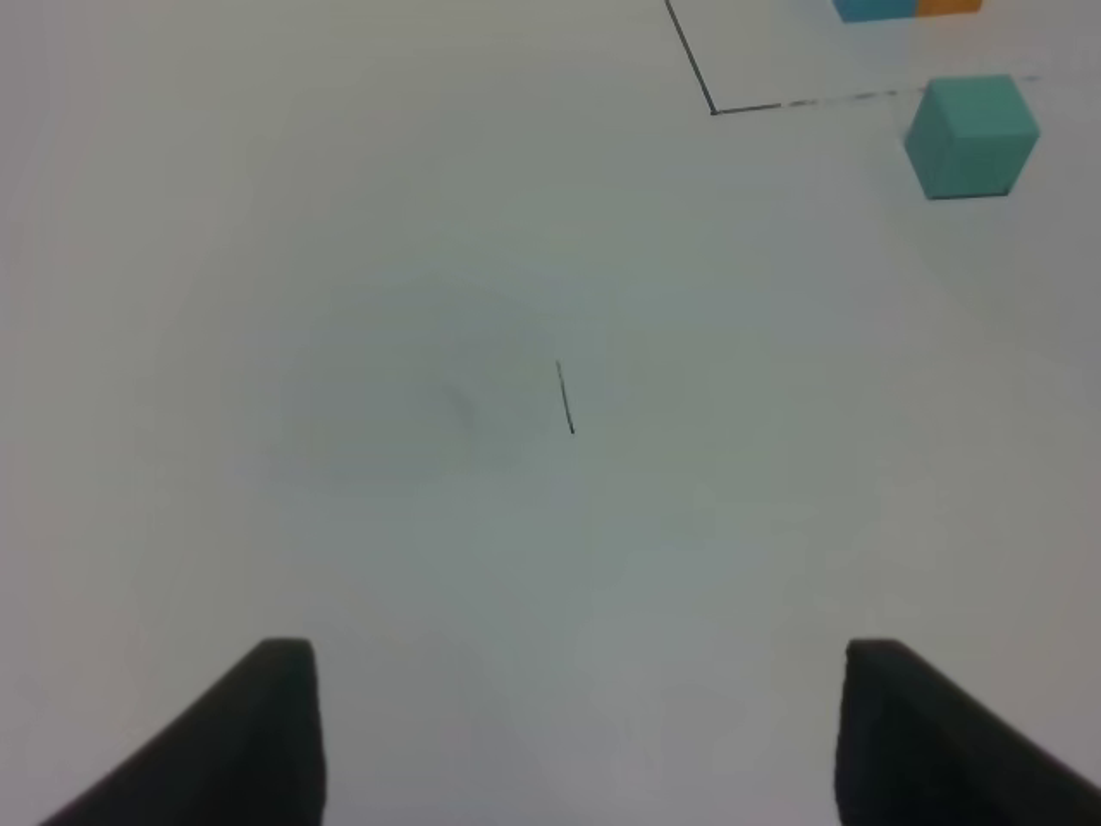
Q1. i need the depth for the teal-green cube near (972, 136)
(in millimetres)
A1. roughly 436 mm

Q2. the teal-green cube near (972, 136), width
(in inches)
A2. roughly 2.2 in

